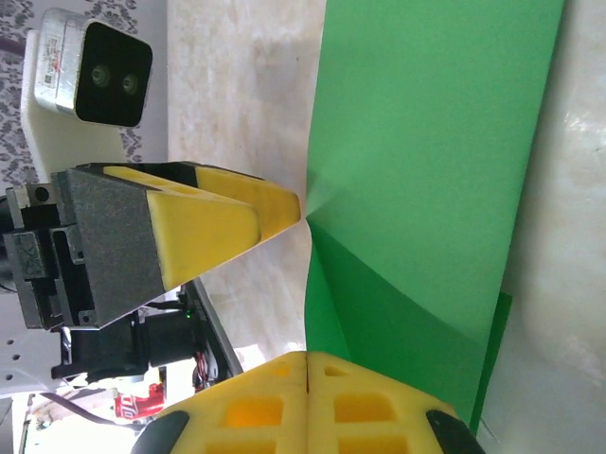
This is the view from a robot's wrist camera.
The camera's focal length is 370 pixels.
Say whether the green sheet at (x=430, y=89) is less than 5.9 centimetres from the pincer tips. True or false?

false

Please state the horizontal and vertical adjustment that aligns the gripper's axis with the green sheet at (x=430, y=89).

right 3.9 centimetres, then up 6.2 centimetres

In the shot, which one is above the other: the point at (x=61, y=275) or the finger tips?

the point at (x=61, y=275)

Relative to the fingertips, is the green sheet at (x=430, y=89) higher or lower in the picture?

higher

